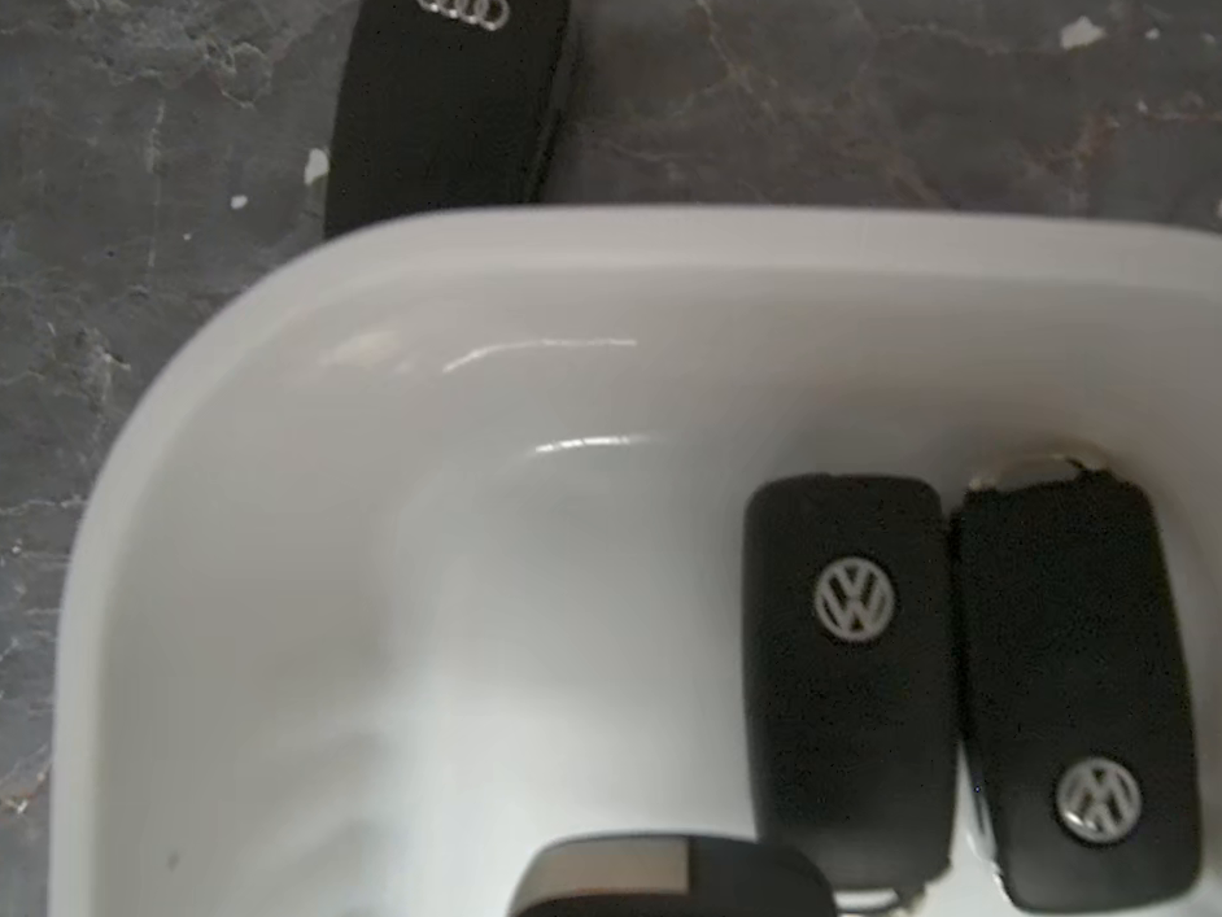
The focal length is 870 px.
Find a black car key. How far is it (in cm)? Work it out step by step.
Pixel: (1083, 756)
Endpoints: (964, 705), (1188, 680)
Size in the image = √((1188 − 964)² + (705 − 680)²) = 225 px
Physical size ≈ 3.3 cm
Distance = focal length × physical size ÷ size in the image = 870 × 3.3 ÷ 225 = 12.8 cm
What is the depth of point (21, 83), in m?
0.165
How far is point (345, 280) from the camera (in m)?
0.095
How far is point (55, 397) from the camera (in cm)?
16.8
